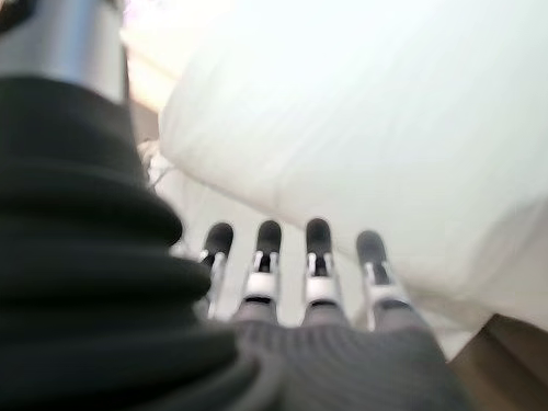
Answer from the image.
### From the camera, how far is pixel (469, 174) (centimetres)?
33

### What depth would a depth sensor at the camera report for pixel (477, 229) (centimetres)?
33

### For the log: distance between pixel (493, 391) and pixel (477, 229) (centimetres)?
23

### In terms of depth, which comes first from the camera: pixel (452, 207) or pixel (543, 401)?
pixel (452, 207)

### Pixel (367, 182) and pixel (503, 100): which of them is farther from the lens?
pixel (367, 182)

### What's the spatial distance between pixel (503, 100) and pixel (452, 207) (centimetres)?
11

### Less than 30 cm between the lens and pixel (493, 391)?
No.

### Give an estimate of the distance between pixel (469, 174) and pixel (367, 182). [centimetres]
10

